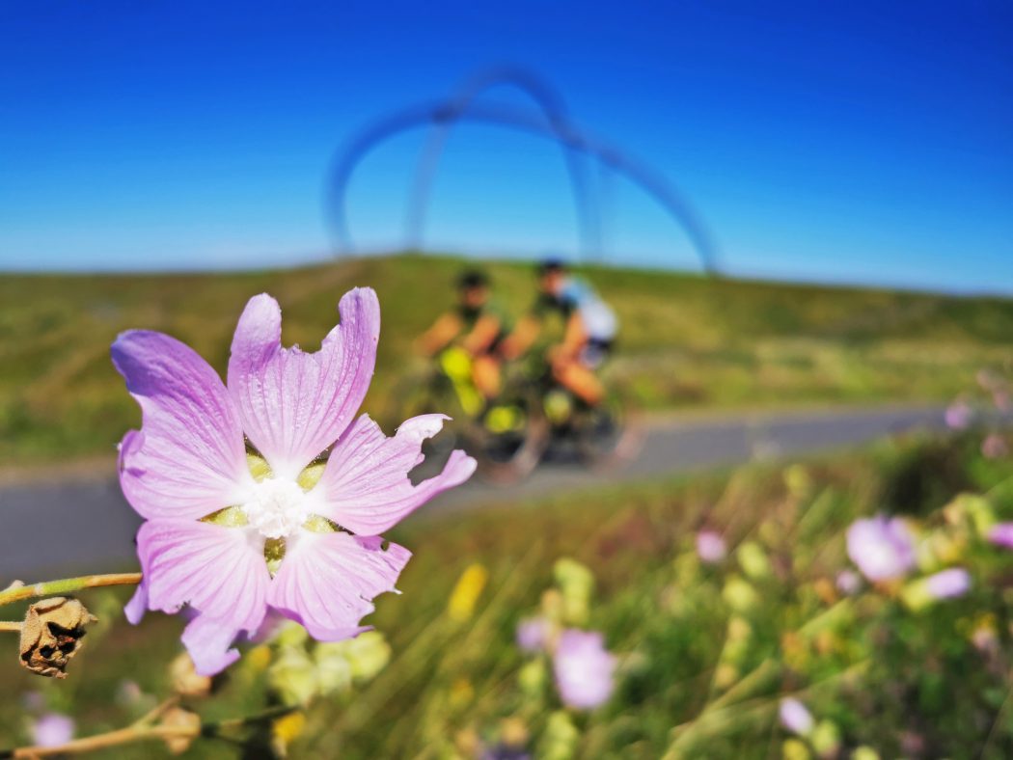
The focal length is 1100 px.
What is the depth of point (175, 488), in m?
0.18
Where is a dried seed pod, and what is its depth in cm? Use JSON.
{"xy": [53, 635], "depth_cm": 16.4}
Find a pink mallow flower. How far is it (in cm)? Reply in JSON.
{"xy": [267, 485], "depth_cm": 18.8}
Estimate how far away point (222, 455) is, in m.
0.18
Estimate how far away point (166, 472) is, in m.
0.17
